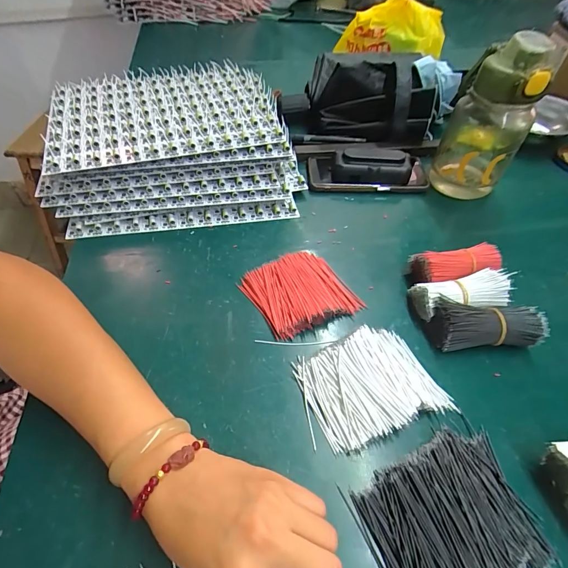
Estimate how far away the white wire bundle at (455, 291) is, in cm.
36.1
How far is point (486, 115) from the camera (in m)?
0.391
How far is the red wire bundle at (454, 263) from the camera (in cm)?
38.1
